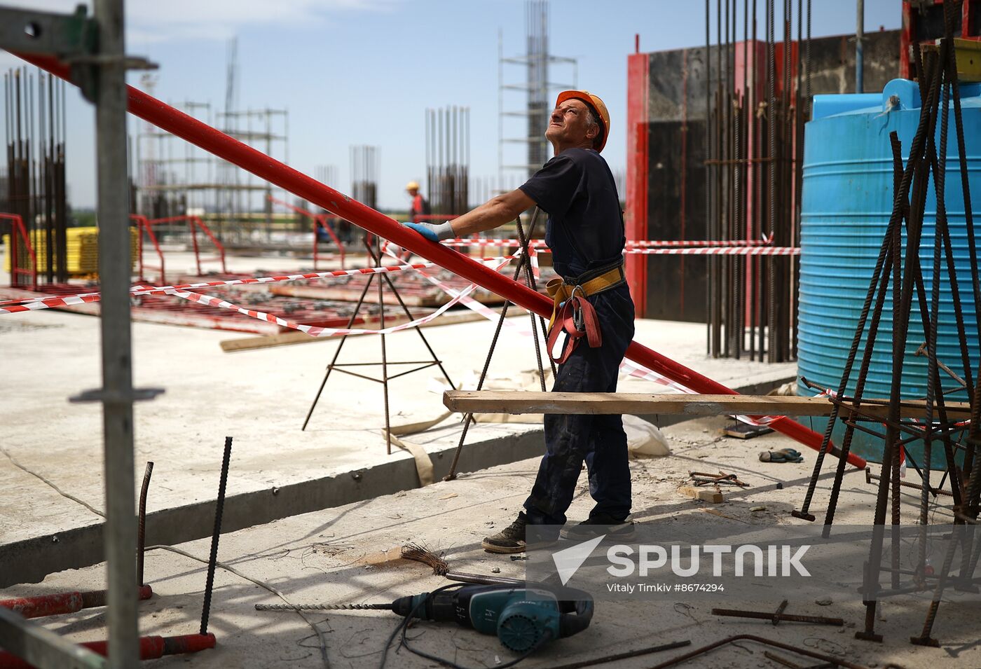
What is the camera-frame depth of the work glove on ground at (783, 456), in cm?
582.8
